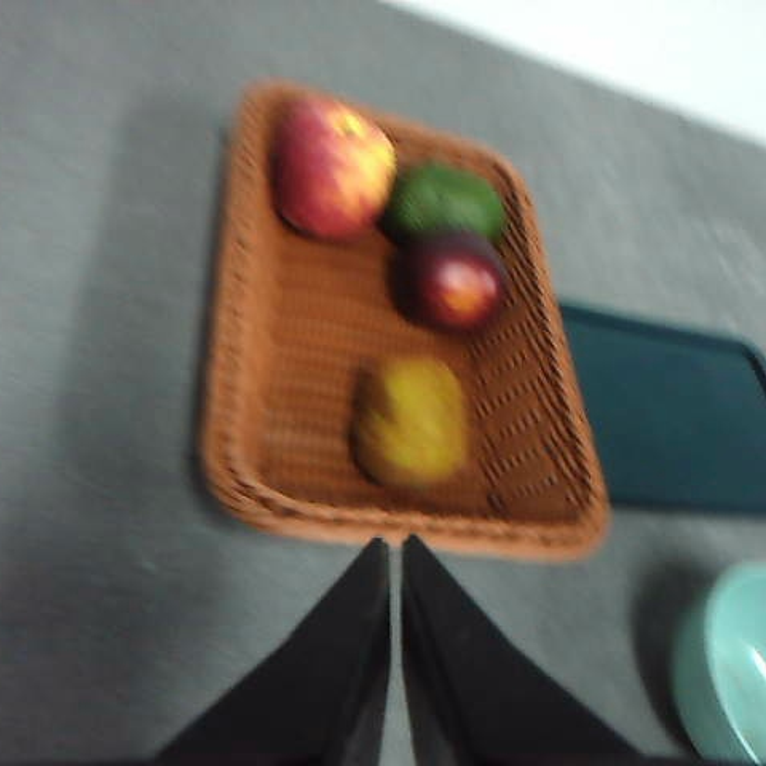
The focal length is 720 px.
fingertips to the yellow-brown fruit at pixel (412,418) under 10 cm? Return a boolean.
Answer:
False
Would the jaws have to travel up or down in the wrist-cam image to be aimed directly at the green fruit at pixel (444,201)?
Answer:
up
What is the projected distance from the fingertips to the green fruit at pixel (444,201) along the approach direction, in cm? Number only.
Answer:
35.0
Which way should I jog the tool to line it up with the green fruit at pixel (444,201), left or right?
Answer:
right
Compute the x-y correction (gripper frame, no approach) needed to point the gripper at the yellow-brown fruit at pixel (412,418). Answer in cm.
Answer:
right: 0.6 and down: 6.4
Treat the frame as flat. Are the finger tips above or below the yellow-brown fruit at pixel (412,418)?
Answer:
Below
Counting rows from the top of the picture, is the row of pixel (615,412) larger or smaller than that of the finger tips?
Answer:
Smaller
